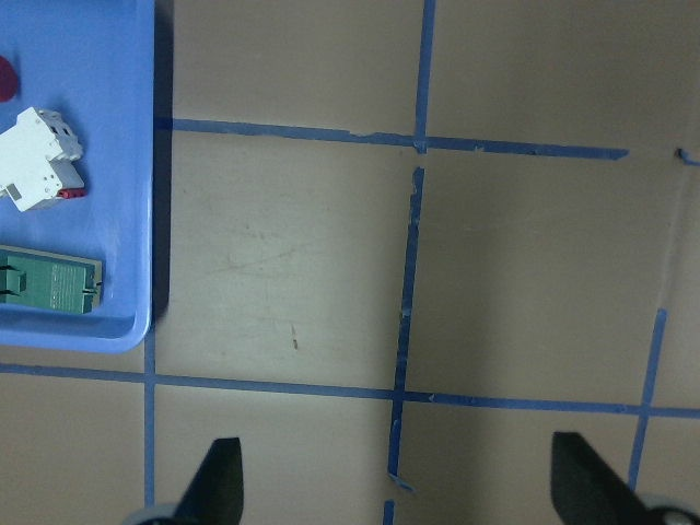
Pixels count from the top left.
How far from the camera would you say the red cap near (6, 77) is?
432mm
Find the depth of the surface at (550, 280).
469mm
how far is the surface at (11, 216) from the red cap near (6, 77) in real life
120mm
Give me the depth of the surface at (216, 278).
469mm
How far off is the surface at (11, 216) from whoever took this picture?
456mm
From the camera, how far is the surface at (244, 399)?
487mm
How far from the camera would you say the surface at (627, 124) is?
448mm
